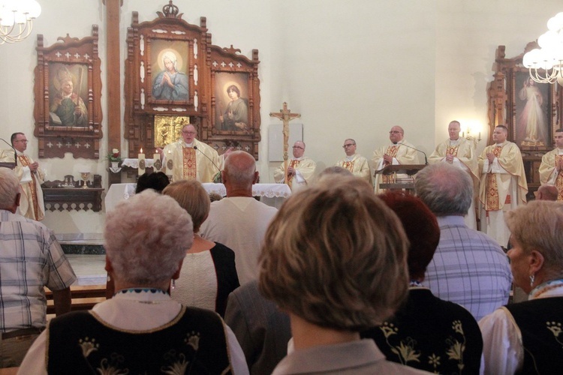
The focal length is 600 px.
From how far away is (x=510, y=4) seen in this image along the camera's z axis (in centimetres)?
1255

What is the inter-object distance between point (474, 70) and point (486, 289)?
10682 mm

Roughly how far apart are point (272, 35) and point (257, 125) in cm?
199

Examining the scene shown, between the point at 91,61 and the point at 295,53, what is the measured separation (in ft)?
13.4

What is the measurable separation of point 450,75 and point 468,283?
406 inches

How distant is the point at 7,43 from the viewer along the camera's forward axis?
1131cm

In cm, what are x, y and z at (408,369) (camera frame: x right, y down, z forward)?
(24, 34, 113)

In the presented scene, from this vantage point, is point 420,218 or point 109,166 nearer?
point 420,218

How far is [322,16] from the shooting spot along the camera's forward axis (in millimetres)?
12625

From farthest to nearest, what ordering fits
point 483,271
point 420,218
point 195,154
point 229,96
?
point 229,96 > point 195,154 > point 483,271 > point 420,218

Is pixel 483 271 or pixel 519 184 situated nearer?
pixel 483 271

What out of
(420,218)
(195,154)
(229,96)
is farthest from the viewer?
(229,96)

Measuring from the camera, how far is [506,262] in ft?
8.34

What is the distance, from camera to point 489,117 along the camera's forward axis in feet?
40.0

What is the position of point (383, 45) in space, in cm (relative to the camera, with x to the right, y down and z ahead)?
(209, -291, 1229)

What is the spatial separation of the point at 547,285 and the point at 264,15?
37.4ft

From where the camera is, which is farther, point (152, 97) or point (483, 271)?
point (152, 97)

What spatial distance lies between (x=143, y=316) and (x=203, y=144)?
9040mm

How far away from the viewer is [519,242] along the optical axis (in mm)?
2105

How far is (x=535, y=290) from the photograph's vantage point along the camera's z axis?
2.08 meters

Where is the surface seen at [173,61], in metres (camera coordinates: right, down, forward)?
(-2.15, -2.49, 11.92)

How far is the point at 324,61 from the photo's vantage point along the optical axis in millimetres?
12602

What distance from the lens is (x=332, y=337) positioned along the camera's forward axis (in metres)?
1.09
